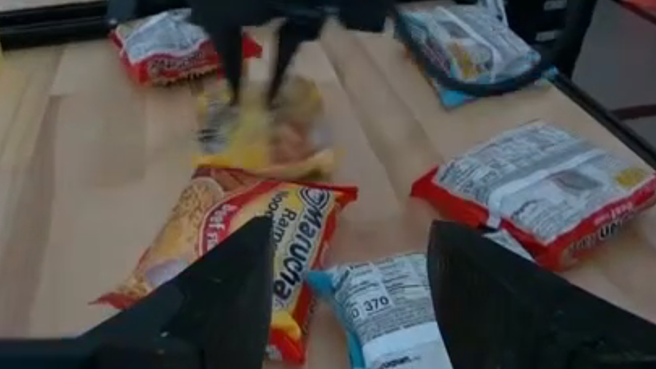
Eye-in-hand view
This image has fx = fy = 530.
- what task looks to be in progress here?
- picking up or sorting ramen packets
- What's farther from the viewpoint: pixel (67, 55) or pixel (475, 212)?
- pixel (67, 55)
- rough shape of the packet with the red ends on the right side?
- roughly rectangular, like a puffy block
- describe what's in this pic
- Several instant noodle packets in red, yellow and blue wrappers lie on a wooden tabletop, with dark gripper fingers in the foreground and another dark gripper over a blurry yellow packet.
- quick q: pixel (358, 34) farther from cam than the blue packet seen at (392, 350)? (yes/no)
- yes
